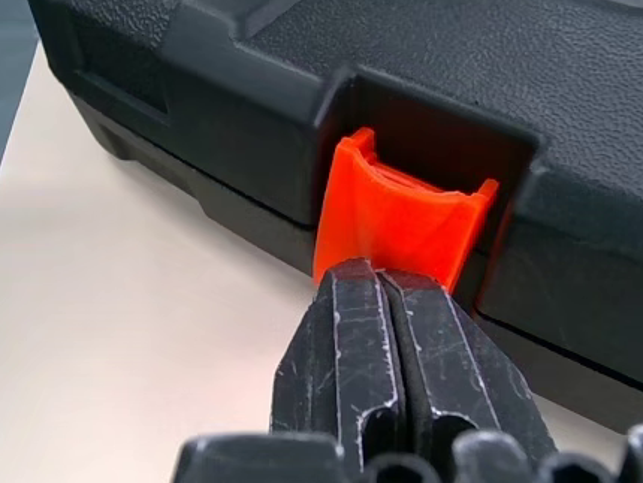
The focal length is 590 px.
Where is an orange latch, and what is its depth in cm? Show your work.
Pixel: (404, 211)
Endpoints: (324, 197), (467, 256)
Apparent size = sqrt((467 - 324)**2 + (256 - 197)**2) = 155 px
True size ~ 2.6 cm
Distance from the camera = focal length * true size / apparent size = 590 * 2.6 / 155 = 9.9 cm
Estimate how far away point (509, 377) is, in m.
0.068
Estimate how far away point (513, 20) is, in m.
0.108
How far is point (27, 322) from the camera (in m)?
0.153
